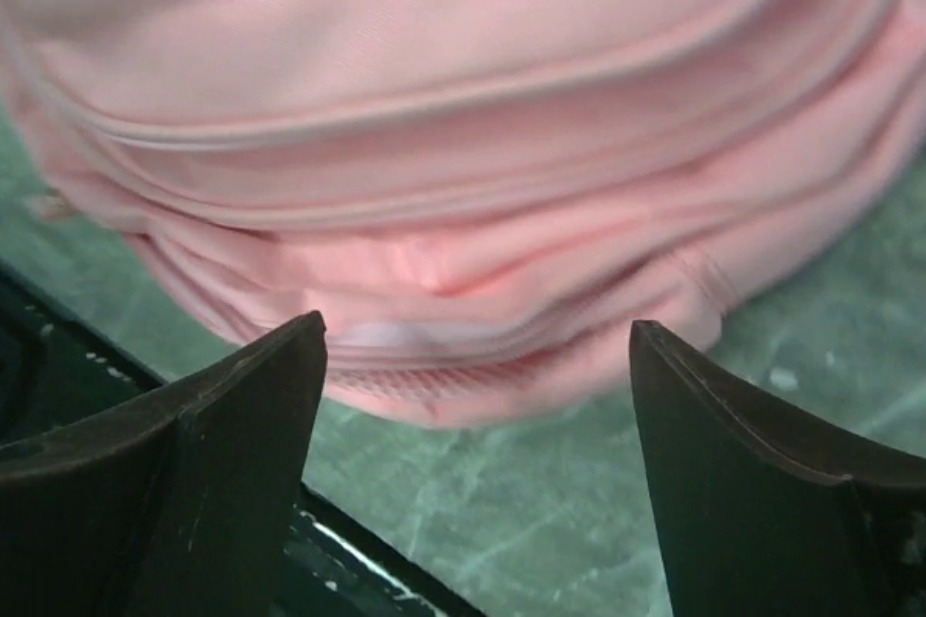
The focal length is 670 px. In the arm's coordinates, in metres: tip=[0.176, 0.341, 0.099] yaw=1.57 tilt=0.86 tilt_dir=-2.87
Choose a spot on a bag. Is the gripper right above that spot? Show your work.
Bag: pixel (486, 113)
Spot straight below the gripper: (505, 315)
Error right in the image ≈ 0.000 m
Error up in the image ≈ 0.049 m
Image right, in the arm's axes = (cos(yaw), sin(yaw)) = (cos(1.57), sin(1.57)) = (0.001, 1.000)
Image up, in the arm's axes = (-sin(yaw), cos(yaw)) = (-1.000, 0.001)
Move = error right × image right + error up × image up = 0.000 × (0.001, 1.000) + 0.049 × (-1.000, 0.001) = (-0.049, 0.000) m
New position = tip + move = (0.176, 0.341) + (-0.049, 0.000) = (0.127, 0.341) m
Distance to move = √((-0.049)² + 0.000²) = 0.049 m
Lined up (within 0.02 m)? 0.049 ≥ 0.02, so no
